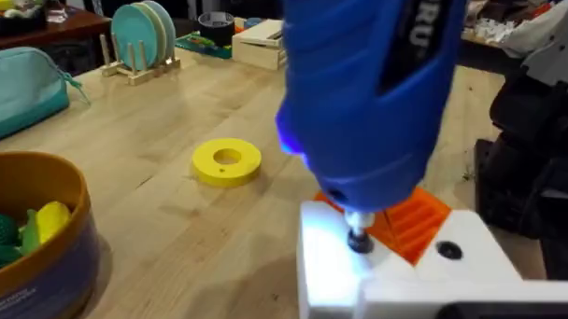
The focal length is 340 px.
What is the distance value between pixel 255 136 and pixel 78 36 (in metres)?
1.055

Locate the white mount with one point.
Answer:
(401, 269)

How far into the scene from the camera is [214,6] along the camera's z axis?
81.27 inches

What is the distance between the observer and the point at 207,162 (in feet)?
1.415

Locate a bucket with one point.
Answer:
(55, 240)

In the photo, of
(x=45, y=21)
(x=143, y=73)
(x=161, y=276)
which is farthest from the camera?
(x=45, y=21)

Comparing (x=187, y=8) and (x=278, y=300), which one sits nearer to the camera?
(x=278, y=300)

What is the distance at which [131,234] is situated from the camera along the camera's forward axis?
13.83 inches

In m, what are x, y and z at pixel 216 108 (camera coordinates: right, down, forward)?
(-0.116, -0.087, 0.581)

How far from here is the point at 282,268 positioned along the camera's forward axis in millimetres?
331

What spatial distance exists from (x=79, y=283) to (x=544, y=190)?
0.467 meters

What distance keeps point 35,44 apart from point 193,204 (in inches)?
42.29

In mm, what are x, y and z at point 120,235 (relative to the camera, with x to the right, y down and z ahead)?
(-167, 78, 349)

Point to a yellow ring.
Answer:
(225, 162)

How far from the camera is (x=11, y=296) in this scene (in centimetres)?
21.1

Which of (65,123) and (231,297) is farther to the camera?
(65,123)

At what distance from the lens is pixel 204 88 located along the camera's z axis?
642mm

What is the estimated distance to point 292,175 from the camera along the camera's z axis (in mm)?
447

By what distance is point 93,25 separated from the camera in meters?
1.249

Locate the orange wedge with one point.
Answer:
[415,216]

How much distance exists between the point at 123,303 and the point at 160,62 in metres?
0.496
